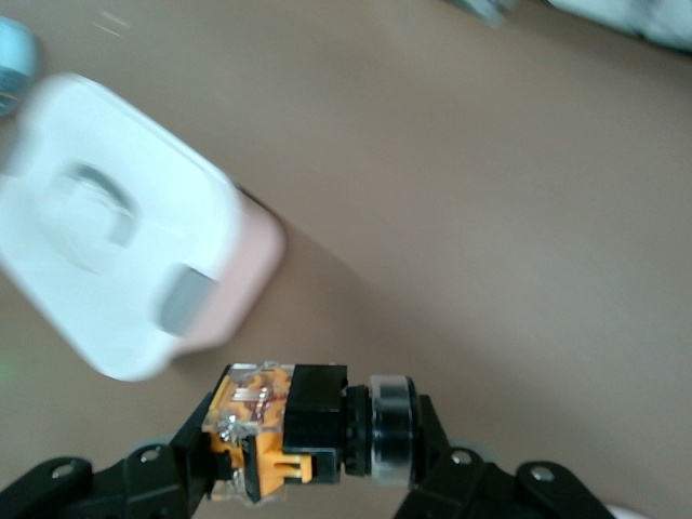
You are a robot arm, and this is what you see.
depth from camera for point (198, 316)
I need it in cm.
41.4 centimetres
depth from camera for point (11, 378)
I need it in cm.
68.9 centimetres
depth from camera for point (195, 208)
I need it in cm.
40.2 centimetres
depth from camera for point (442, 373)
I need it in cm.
45.2 centimetres
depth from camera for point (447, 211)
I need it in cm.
47.1 centimetres
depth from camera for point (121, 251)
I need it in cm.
42.9 centimetres
